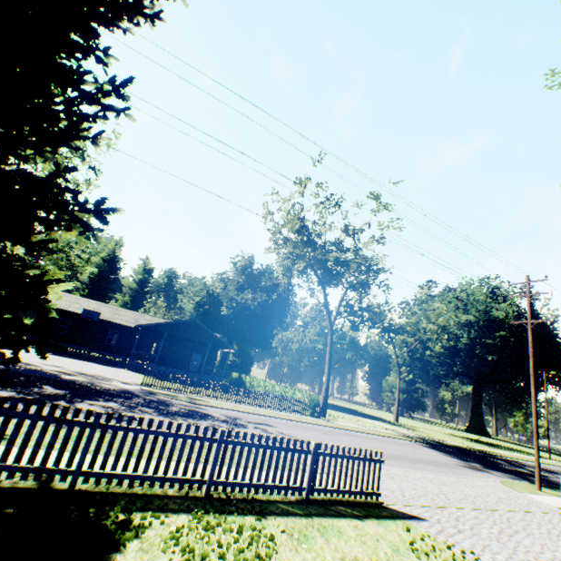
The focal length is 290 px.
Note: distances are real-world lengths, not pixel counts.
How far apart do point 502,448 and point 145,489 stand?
53.0 m

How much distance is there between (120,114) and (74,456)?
6.81 metres

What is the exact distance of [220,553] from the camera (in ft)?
13.8

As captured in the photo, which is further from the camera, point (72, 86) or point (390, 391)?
point (390, 391)

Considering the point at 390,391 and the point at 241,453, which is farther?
the point at 390,391

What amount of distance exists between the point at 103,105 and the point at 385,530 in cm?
1084

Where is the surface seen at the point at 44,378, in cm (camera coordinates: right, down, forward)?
(-1206, 500, 1469)

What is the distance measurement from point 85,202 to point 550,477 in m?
33.1

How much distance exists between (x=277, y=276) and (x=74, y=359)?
1203 inches

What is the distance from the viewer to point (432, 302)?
7559 cm

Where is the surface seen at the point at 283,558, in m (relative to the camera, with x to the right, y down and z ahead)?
(0.05, 4.38, 4.55)

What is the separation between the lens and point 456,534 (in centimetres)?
711

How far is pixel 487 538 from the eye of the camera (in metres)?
7.29

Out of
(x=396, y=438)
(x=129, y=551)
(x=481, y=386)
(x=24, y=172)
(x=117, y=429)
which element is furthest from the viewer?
(x=481, y=386)

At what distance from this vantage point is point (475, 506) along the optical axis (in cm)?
985

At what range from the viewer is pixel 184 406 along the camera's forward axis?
1606cm

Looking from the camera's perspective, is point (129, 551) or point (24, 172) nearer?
point (129, 551)

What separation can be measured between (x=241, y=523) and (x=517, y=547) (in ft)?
23.6

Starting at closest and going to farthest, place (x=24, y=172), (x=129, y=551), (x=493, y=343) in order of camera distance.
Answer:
(x=129, y=551) < (x=24, y=172) < (x=493, y=343)

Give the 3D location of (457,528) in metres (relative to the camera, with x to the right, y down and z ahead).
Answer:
(4.57, 6.40, 7.49)

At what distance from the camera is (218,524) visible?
4.98 meters

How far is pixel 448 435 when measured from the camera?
43.8 metres

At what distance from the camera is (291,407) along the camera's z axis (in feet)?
79.8
